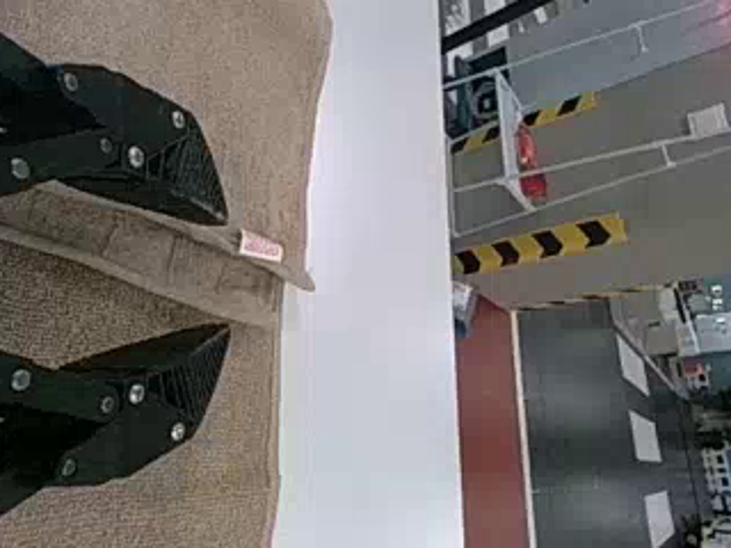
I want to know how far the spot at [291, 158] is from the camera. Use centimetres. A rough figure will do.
31 cm
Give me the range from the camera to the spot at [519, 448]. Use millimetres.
2811 mm
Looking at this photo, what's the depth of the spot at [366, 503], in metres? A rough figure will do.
0.33 m
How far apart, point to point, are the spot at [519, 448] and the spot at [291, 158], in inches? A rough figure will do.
114 in
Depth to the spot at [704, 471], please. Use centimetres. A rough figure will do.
1155 cm
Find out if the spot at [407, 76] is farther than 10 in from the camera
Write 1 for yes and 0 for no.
1
